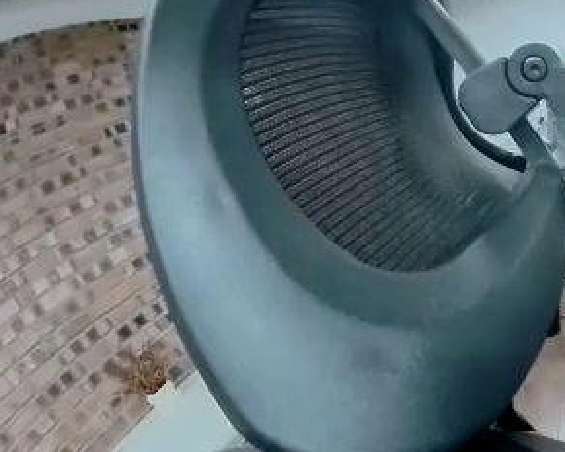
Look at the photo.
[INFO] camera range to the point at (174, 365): 112.7 cm
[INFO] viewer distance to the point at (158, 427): 86.7 cm
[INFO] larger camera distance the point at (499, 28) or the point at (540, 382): the point at (499, 28)
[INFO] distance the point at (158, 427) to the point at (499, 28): 391.0 cm
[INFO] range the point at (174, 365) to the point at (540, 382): 154.8 cm
